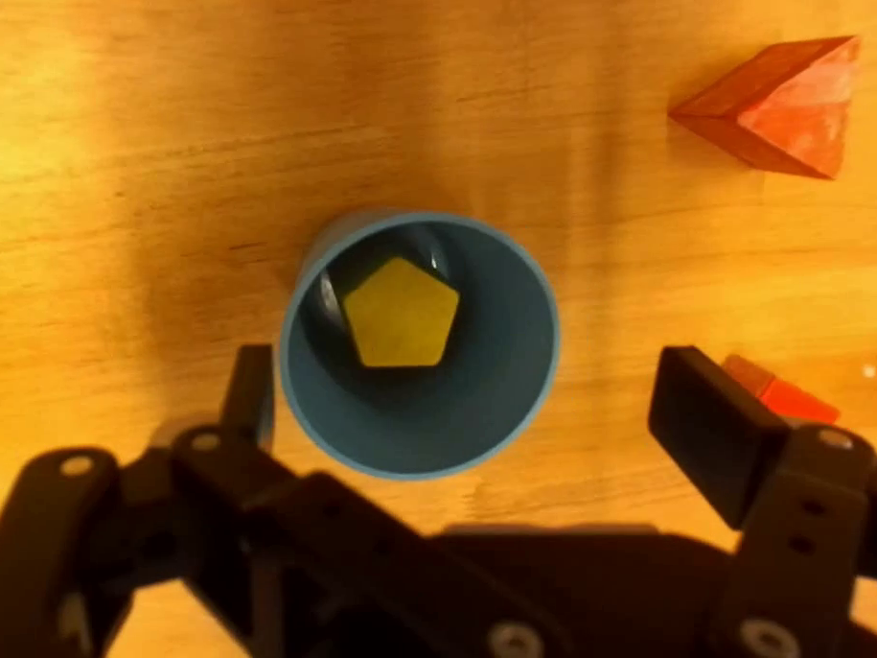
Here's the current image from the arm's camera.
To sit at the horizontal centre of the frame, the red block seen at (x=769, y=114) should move left.
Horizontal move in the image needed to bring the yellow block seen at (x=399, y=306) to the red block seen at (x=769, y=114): right.
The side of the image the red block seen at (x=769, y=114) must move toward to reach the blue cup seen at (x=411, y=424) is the left.
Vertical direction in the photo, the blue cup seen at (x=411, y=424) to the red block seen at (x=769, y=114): up.
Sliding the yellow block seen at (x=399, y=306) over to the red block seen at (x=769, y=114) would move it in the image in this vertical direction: up.
